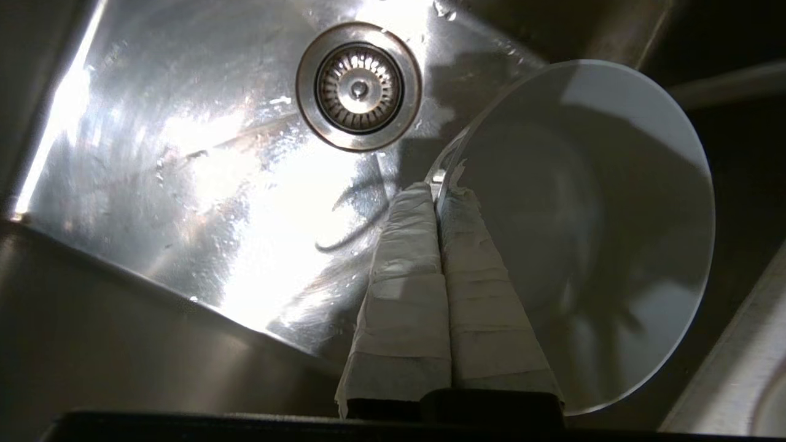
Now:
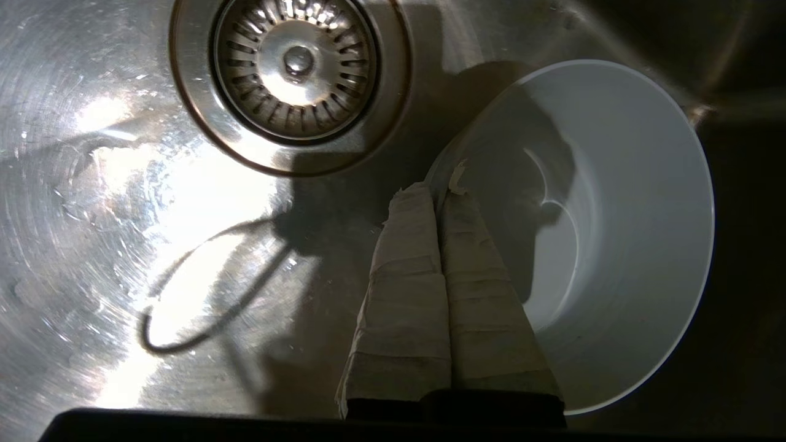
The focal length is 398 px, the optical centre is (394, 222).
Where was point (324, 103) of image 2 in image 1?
[373, 111]
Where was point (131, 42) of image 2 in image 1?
[277, 83]
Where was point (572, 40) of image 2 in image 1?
[524, 68]
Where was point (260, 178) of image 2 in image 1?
[337, 153]
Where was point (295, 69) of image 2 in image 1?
[357, 93]
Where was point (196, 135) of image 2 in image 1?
[307, 130]
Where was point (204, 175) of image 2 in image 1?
[309, 151]
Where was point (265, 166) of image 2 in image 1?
[341, 146]
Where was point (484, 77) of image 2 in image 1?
[467, 93]
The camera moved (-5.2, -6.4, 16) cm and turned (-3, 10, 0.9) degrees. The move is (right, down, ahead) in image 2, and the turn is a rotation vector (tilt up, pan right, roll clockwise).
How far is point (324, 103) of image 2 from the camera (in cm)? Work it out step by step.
In image 1: (373, 111)
Lens distortion: small
Without the rotation = (373, 111) rotated by (3, -10, -0.9) degrees = (299, 86)
Parallax in x = 299 - 324 = -25 px
Pixels from centre = 299 - 394 = -95 px
Depth = (focal length × move right - pixels from centre × move ahead) / parallax = (398 × (-5.2) - (-95) × 16) / (-25) = (-2069.6 - (-1520)) / (-25) = -549.6 / (-25) = 22.0 cm
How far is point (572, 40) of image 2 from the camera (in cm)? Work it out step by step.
In image 1: (524, 68)
Lens distortion: small
Without the rotation = (524, 68) rotated by (3, -10, -0.9) degrees = (450, 49)
Parallax in x = 450 - 572 = -122 px
Pixels from centre = 450 - 394 = 56 px
Depth = (focal length × move right - pixels from centre × move ahead) / parallax = (398 × (-5.2) - 56 × 16) / (-122) = (-2069.6 - 896) / (-122) = -2965.6 / (-122) = 24.3 cm
